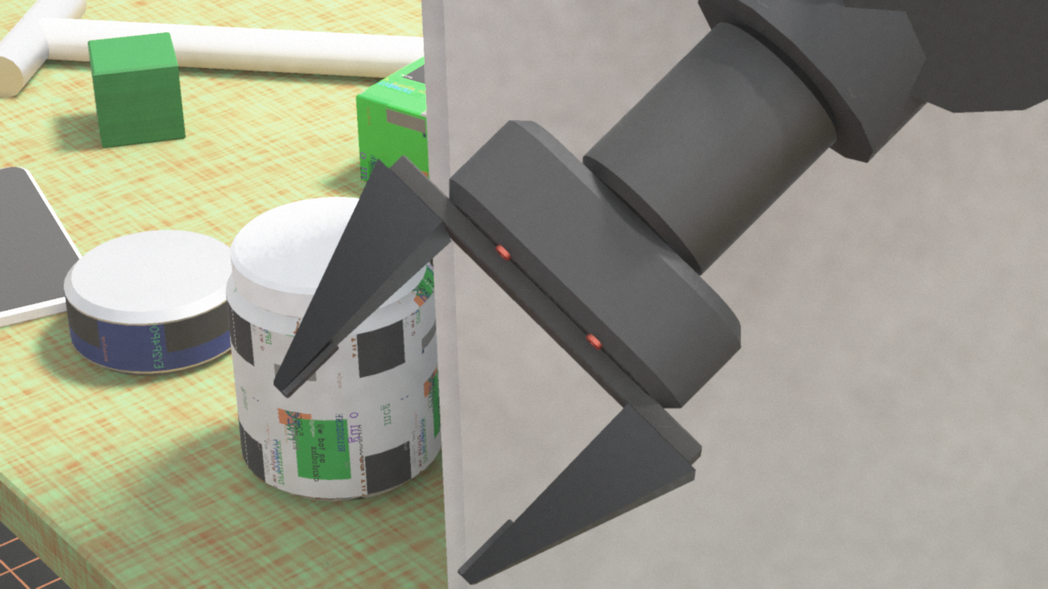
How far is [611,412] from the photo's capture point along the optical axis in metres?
0.803

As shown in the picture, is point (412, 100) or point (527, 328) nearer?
point (527, 328)

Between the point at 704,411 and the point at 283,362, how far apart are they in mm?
233

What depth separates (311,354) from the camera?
23.80 inches

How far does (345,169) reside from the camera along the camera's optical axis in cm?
122.4

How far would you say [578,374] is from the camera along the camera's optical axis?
2.613 feet

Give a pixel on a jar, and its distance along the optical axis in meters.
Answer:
(356,393), 0.926 meters

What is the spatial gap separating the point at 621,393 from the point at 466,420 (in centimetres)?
22.4

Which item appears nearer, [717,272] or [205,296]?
[717,272]

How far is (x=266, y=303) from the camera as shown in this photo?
91.5cm

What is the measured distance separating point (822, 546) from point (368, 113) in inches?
17.74

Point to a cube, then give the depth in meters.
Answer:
(137, 89), 1.237 meters

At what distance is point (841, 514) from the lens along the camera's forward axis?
816mm

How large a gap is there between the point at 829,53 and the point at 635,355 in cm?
9.3

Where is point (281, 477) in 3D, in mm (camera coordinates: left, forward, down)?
(103, 953, 77)

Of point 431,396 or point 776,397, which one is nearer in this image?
point 776,397

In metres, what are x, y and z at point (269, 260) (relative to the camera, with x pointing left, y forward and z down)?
(0.104, 0.925, -0.014)

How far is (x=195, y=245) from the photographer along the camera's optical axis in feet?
3.550

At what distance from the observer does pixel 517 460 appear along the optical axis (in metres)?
0.818
